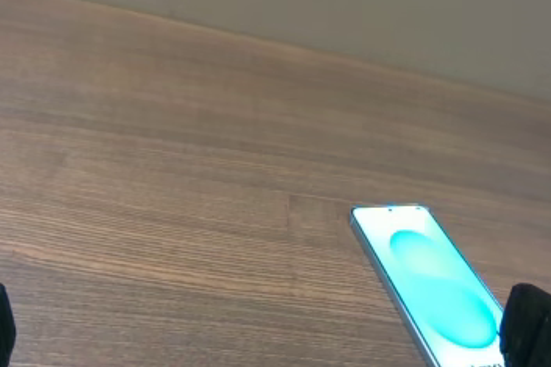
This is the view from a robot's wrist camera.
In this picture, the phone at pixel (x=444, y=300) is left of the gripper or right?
right
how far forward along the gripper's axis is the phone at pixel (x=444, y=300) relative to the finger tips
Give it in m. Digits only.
0.168
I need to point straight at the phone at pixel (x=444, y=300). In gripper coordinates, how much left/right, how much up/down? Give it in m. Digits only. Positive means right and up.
[0.115, -0.163]
